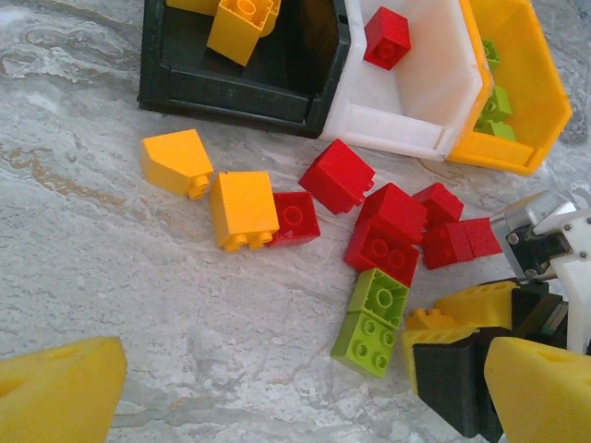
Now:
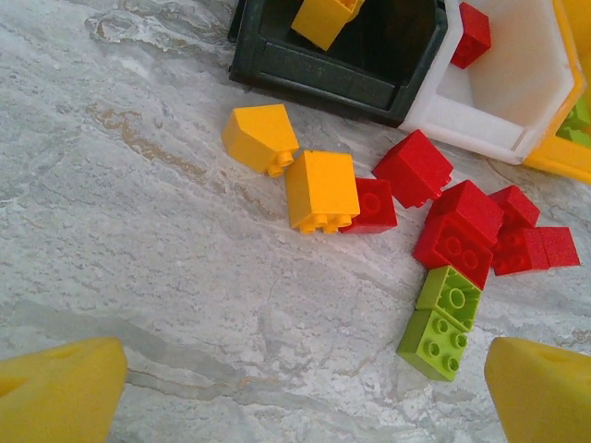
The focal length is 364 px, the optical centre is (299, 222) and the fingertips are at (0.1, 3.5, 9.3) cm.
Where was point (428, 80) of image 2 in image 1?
[341, 92]
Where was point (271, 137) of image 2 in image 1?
[183, 164]
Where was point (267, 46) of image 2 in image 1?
[172, 73]
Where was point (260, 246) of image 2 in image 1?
[186, 269]
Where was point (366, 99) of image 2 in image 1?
[281, 114]
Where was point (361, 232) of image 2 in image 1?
[288, 244]
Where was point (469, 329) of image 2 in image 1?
[397, 327]
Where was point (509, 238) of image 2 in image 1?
[435, 234]
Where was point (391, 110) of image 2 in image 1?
[307, 123]
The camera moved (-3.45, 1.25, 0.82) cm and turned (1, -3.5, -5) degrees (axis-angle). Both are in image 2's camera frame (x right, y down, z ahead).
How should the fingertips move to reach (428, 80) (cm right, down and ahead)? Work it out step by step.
Same point in image 1: (341, 92)
Lens distortion: small
With the camera's turn undone = (341, 92) rotated by (-1, 3.5, 5) degrees = (374, 103)
Shift in x = 374 - 428 = -54 px
Pixels from centre = 374 - 299 = 75 px
Depth = (focal length × move right - pixels from centre × move ahead) / shift = (364 × (-3.45) - 75 × 0.82) / (-54) = (-1255.8 - 61.5) / (-54) = -1317.3 / (-54) = 24.4 cm
Right of the camera = (x - centre x) × depth / focal length = (428 - 299) × 24.4 / 364 = 8.6 cm
Down from the camera = (y - centre y) × depth / focal length = (80 - 222) × 24.4 / 364 = -9.5 cm
From the fingertips = (right, down, depth) - fingertips = (8.6, -9.5, 24.4) - (0.1, 3.5, 9.3) = (8.5, -13.0, 15.1) cm
Between the fingers? no
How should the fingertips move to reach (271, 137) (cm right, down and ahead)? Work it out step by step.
Same point in image 1: (183, 164)
Lens distortion: small
With the camera's turn undone = (183, 164) rotated by (-1, 3.5, 5) degrees = (212, 163)
Shift in x = 212 - 271 = -59 px
Pixels from centre = 212 - 299 = -87 px
Depth = (focal length × move right - pixels from centre × move ahead) / shift = (364 × (-3.45) - (-87) × 0.82) / (-59) = (-1255.8 - (-71.34)) / (-59) = -1184.46 / (-59) = 20.1 cm
Right of the camera = (x - centre x) × depth / focal length = (271 - 299) × 20.1 / 364 = -1.5 cm
Down from the camera = (y - centre y) × depth / focal length = (137 - 222) × 20.1 / 364 = -4.7 cm
From the fingertips = (right, down, depth) - fingertips = (-1.5, -4.7, 20.1) - (0.1, 3.5, 9.3) = (-1.6, -8.2, 10.8) cm
Between the fingers? no
